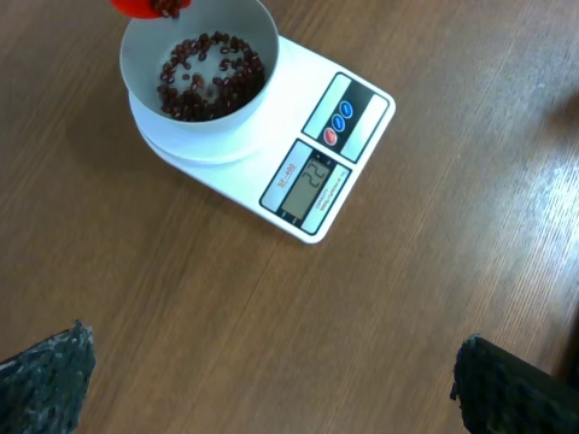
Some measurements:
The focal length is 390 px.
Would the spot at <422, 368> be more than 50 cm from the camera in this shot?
No
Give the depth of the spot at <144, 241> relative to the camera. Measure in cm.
About 34.9 cm
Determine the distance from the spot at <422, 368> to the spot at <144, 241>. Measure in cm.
About 26.3 cm
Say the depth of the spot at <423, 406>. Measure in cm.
About 31.7 cm
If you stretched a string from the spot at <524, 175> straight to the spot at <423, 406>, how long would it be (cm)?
About 22.0 cm
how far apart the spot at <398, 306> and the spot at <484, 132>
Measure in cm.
About 18.0 cm
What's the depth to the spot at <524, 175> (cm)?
About 35.4 cm
